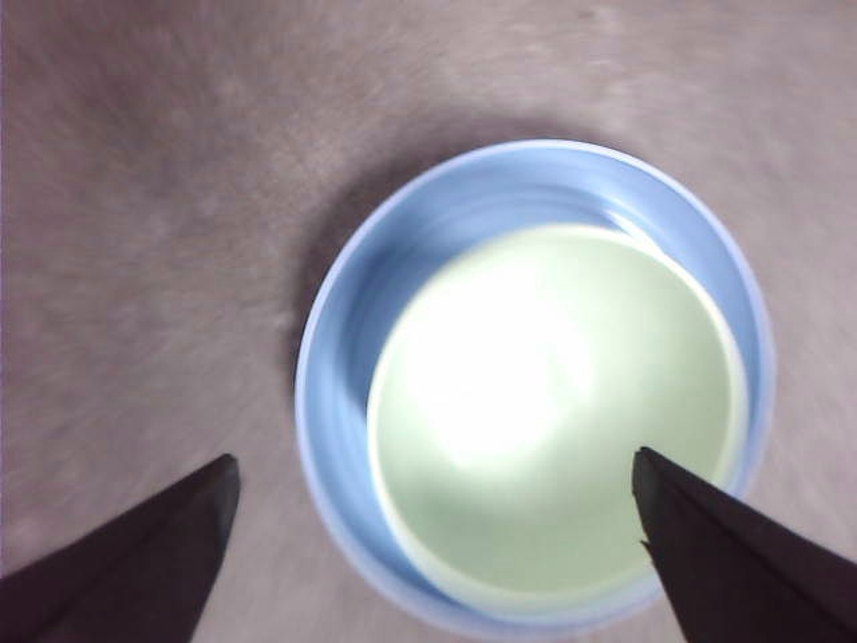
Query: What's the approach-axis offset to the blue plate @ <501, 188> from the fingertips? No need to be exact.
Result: Looks like 15 cm.
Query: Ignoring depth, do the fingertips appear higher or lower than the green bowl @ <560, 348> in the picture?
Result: The fingertips are lower in the picture.
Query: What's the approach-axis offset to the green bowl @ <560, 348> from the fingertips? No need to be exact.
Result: Looks like 14 cm.
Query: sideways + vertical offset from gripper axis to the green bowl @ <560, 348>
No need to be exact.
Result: It's 5 cm right and 3 cm down.
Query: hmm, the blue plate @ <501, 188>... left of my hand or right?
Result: The answer is right.
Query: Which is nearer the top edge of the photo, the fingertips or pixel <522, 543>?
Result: The fingertips are nearer the top of the photo than pixel <522, 543>.
